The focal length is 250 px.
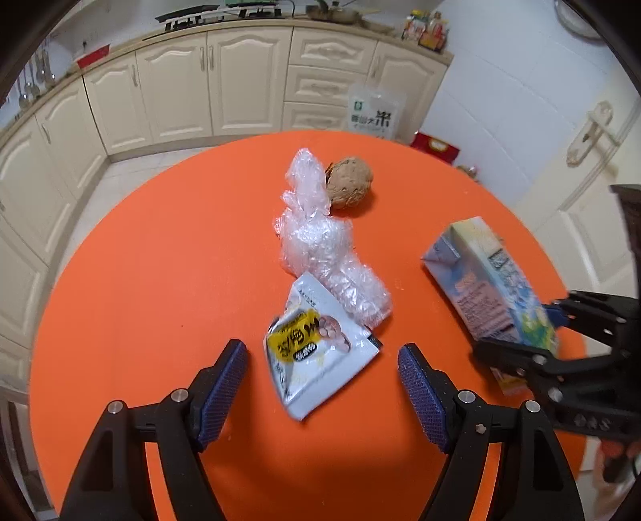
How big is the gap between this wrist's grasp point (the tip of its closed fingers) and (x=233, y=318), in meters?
0.058

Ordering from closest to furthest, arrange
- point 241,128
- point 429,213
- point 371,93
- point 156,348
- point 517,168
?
point 156,348, point 429,213, point 517,168, point 371,93, point 241,128

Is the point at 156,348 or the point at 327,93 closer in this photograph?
the point at 156,348

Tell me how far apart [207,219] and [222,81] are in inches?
47.56

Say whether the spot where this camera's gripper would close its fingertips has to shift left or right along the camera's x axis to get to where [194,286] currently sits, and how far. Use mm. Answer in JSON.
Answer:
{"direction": "left", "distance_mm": 85}

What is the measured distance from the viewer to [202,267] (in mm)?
161

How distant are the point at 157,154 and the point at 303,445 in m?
1.662

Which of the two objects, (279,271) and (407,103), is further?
(407,103)

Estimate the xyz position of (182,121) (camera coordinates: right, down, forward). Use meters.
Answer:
(-0.759, -0.864, 1.005)

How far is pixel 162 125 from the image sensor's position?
3.228ft

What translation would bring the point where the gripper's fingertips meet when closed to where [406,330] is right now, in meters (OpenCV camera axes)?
(0.056, -0.002, 0.028)

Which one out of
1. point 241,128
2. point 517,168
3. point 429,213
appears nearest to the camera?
point 429,213

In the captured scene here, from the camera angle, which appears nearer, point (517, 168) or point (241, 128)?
point (517, 168)

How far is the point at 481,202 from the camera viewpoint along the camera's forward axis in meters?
0.252

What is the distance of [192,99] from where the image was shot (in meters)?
0.907

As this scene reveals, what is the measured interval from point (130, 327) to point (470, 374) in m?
0.238

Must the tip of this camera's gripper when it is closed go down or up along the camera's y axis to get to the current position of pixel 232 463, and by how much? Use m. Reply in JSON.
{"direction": "down", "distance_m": 0.066}

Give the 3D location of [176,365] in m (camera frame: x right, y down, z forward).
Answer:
(-0.088, 0.051, 0.127)

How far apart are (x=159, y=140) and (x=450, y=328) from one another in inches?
63.56

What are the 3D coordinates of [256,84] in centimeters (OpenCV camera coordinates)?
(-32.3, -95.6, 92.2)

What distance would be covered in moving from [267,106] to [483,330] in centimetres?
135.8

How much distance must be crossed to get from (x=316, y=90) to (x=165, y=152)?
94.7 centimetres

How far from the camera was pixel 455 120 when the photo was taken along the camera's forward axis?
89.9cm

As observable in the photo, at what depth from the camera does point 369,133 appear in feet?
3.735

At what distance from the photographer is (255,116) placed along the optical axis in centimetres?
109.7

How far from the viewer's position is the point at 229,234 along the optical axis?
6.96 inches

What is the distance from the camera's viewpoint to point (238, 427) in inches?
4.60
